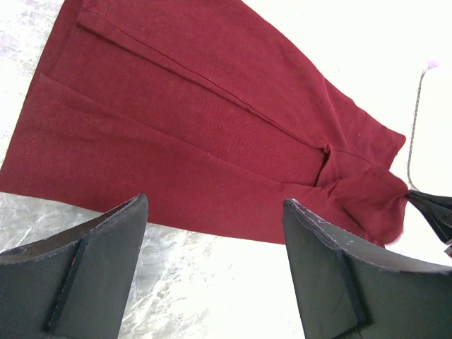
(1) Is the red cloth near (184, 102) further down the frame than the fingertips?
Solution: No.
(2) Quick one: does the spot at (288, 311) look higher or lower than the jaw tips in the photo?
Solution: In the photo, the spot at (288, 311) appears lower than the jaw tips.
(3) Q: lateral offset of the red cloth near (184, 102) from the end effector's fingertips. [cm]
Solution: Roughly 3.7 cm to the left.
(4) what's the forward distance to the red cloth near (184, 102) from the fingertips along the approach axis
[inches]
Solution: Approximately 6.0 in.
